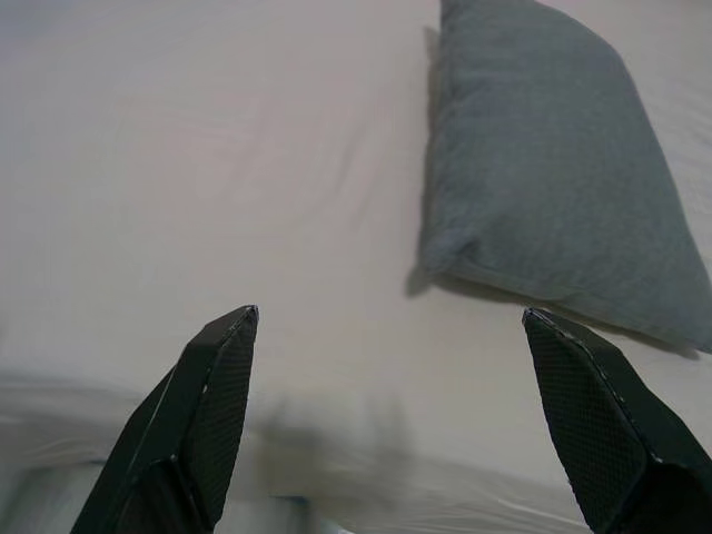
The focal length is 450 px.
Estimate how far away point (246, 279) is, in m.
0.365
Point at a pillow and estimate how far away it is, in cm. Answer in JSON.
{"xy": [554, 206], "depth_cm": 30.4}
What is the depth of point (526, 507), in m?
0.302
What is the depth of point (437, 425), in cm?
31.2
